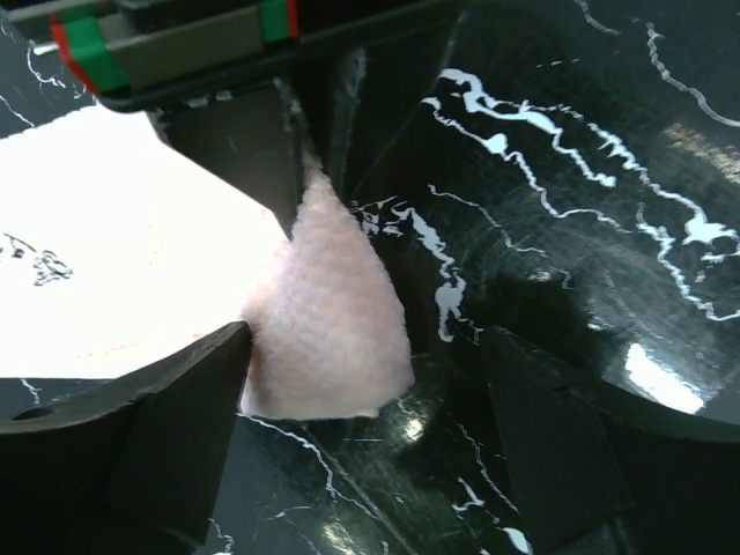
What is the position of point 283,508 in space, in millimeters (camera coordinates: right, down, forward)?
(-35, 90, 177)

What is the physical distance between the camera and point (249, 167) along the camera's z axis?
0.298ft

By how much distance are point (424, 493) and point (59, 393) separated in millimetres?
186

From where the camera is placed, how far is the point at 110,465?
7.2 cm

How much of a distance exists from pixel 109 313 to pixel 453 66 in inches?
7.18

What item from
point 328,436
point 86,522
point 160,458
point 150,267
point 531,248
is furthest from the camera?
point 150,267

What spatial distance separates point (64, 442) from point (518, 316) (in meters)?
0.13

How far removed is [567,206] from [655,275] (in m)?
0.04

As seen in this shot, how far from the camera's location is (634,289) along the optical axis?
14.2 cm

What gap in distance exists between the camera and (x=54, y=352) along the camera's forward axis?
0.712ft

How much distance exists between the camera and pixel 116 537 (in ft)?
0.25

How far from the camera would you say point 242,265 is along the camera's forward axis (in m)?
0.18

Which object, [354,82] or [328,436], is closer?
[354,82]

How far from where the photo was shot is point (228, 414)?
0.422ft

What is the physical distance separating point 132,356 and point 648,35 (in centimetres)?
23.4

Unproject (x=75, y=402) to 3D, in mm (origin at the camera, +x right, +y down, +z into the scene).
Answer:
(-52, 21, 79)

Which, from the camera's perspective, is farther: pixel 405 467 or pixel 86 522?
pixel 405 467

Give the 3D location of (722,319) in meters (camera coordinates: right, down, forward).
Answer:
(0.105, 0.011, 0.133)

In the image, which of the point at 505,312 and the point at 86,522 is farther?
the point at 505,312

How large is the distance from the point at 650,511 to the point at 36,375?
10.29 inches

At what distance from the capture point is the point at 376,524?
16.4 cm

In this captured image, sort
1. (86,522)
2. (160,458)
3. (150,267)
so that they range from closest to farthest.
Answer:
(86,522)
(160,458)
(150,267)

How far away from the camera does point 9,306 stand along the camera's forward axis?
0.746 feet
